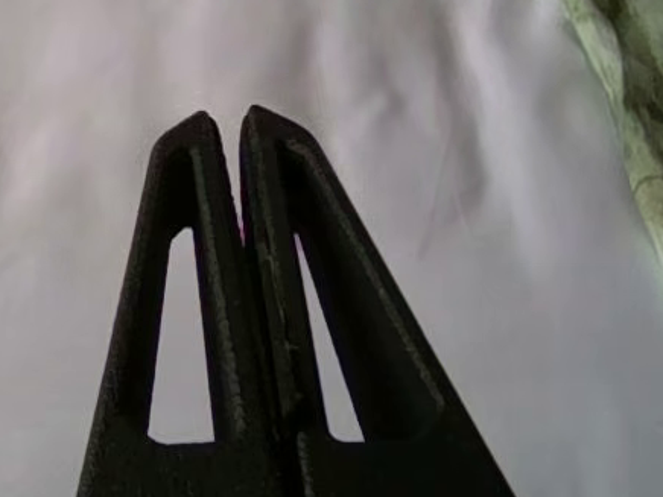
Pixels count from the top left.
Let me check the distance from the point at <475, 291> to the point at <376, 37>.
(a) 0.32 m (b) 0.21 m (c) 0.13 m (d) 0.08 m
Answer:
(c) 0.13 m
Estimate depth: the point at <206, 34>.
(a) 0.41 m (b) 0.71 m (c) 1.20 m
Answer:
(a) 0.41 m
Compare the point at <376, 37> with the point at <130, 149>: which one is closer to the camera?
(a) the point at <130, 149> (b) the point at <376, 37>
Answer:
(a) the point at <130, 149>
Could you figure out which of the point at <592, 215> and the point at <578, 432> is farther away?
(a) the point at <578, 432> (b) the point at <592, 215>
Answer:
(b) the point at <592, 215>
